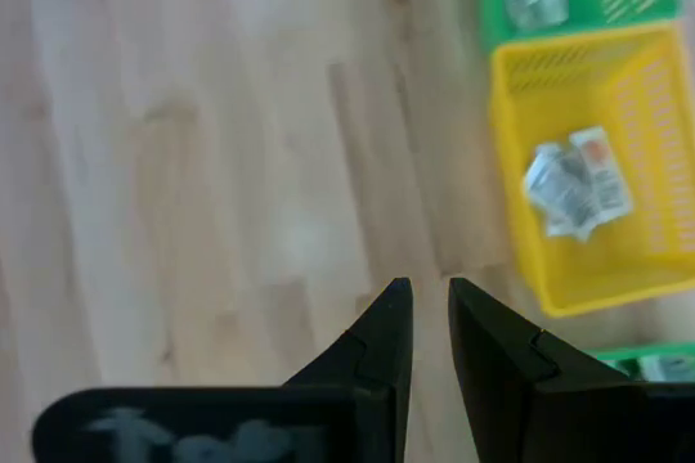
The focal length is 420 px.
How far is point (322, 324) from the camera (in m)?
0.268
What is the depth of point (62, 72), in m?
0.262
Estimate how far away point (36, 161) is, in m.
0.258
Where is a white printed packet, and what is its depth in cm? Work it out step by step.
Location: (611, 193)
Opposite edges: (586, 130), (618, 218)
Size in pixels = sqrt((618 - 586)^2 + (218 - 130)^2) = 94 px
Real size: about 6.3 cm
Distance from the camera = focal length * real size / size in pixels = 420 * 6.3 / 94 = 28.1 cm
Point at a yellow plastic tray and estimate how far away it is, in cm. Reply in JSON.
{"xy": [605, 77], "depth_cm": 27.9}
